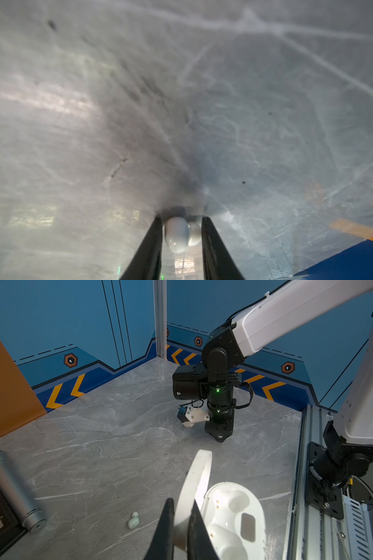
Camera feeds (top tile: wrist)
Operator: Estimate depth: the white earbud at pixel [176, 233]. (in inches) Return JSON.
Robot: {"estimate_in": 3}
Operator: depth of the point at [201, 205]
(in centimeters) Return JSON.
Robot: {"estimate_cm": 9}
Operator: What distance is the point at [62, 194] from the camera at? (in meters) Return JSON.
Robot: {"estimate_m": 0.07}
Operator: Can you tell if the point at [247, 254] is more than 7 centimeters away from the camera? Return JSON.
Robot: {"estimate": true}
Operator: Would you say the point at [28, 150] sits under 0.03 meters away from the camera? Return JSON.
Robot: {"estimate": false}
